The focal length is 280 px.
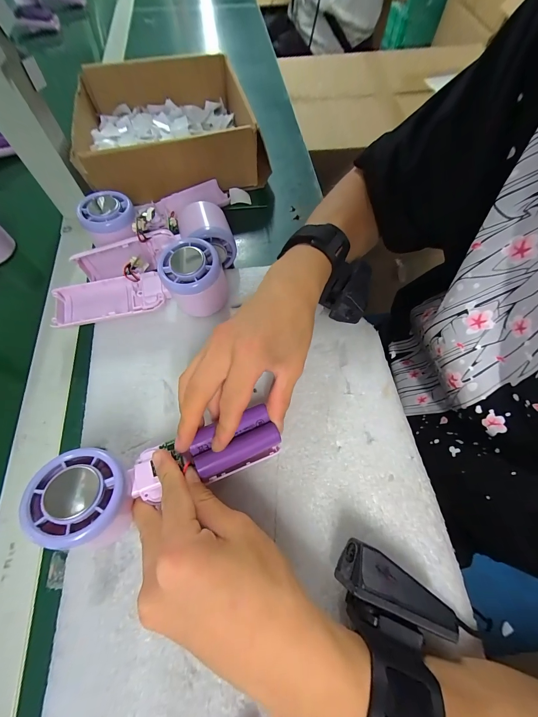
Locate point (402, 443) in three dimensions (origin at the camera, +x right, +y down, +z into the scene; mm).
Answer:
(115, 73, 242)

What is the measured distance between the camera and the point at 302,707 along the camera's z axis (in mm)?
131

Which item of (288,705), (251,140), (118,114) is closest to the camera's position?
(288,705)

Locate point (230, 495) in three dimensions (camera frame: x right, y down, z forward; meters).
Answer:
(-0.031, 0.109, 0.224)

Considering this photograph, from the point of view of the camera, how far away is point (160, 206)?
344 mm

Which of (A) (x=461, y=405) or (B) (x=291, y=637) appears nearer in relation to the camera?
(B) (x=291, y=637)

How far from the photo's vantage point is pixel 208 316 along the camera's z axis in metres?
0.292

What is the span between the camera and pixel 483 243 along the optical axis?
19.6cm

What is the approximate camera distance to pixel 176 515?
16.0cm

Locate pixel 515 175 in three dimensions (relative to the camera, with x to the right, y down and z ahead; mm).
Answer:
(149, -111, 171)

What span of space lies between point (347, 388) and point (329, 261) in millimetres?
115

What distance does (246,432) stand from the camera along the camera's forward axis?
221 millimetres

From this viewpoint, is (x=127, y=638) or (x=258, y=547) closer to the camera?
(x=258, y=547)

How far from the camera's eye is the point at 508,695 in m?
0.157

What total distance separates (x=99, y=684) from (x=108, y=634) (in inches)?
0.92

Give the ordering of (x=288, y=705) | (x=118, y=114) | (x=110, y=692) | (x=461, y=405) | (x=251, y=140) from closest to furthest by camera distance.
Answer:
(x=288, y=705) → (x=110, y=692) → (x=461, y=405) → (x=251, y=140) → (x=118, y=114)

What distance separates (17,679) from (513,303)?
430 millimetres

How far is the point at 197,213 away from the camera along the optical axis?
30.7 cm

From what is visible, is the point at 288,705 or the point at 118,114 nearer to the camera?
the point at 288,705

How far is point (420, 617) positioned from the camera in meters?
0.167

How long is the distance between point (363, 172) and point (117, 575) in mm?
419

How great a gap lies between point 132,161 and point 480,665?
1.700ft

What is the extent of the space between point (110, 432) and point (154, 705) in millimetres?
178
